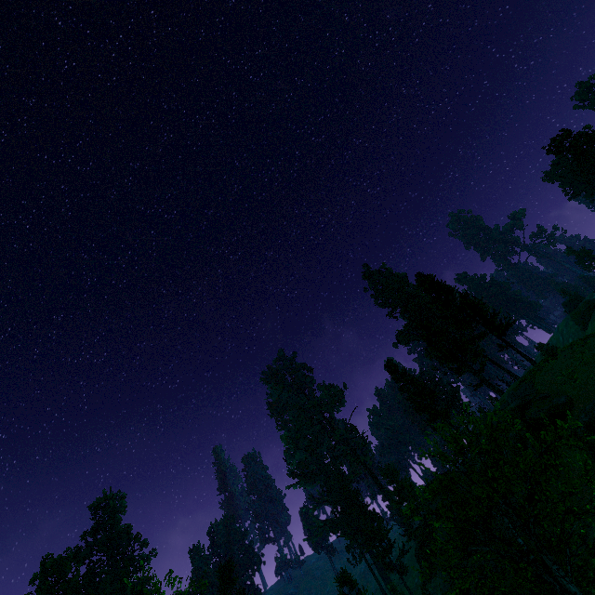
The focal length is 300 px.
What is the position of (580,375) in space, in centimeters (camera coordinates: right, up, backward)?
(2178, -597, -2289)

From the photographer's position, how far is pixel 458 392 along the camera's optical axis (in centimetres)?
6706

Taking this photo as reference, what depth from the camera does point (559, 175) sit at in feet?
230

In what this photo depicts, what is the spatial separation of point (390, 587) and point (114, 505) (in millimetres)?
68077

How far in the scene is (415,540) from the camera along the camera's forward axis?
60.6 meters

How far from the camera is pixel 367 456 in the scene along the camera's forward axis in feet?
222

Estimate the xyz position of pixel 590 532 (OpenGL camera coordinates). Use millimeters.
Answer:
(18224, -14585, -18484)

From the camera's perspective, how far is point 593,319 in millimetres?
56562

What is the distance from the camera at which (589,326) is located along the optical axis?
58.4 metres

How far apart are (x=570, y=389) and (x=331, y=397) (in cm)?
5550

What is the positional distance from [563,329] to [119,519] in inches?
4656

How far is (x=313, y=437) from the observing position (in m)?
76.1

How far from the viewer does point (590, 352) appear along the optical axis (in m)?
23.4

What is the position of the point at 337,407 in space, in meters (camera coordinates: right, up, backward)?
(10.81, -29.44, -79.50)

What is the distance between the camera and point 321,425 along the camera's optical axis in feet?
258
